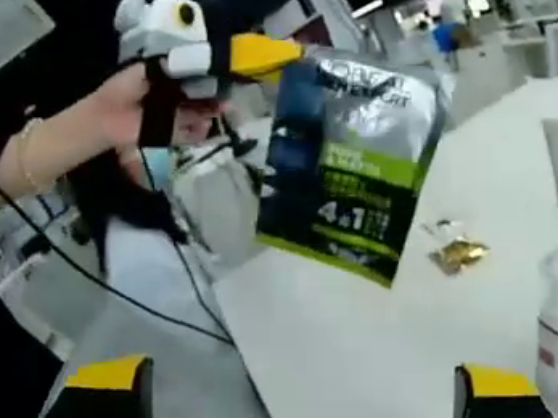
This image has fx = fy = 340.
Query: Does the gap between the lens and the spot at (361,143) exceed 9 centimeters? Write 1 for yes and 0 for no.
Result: 1
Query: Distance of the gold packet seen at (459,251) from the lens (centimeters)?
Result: It's 37.5 centimeters away.
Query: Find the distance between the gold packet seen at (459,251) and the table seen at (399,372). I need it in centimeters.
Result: They're about 18.2 centimeters apart.
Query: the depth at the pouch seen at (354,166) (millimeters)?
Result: Close to 204 millimeters.
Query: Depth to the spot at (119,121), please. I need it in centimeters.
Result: Roughly 28.0 centimeters.
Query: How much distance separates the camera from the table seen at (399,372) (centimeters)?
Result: Depth: 27.0 centimeters.
